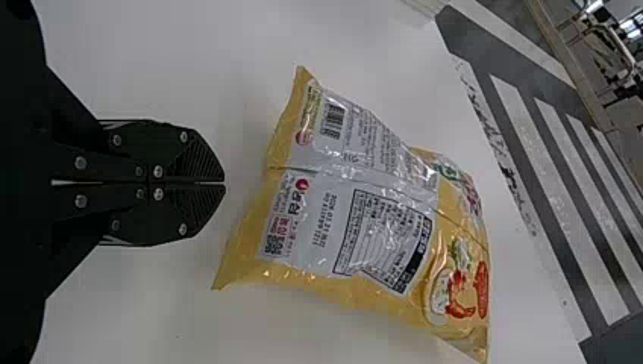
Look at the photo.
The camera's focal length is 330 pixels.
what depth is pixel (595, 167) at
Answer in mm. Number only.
3898

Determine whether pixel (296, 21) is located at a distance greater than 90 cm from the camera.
No.

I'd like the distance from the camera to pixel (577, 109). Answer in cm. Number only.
465.8

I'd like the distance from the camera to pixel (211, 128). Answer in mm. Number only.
259

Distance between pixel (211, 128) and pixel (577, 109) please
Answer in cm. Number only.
580.6

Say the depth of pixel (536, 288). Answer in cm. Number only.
43.6

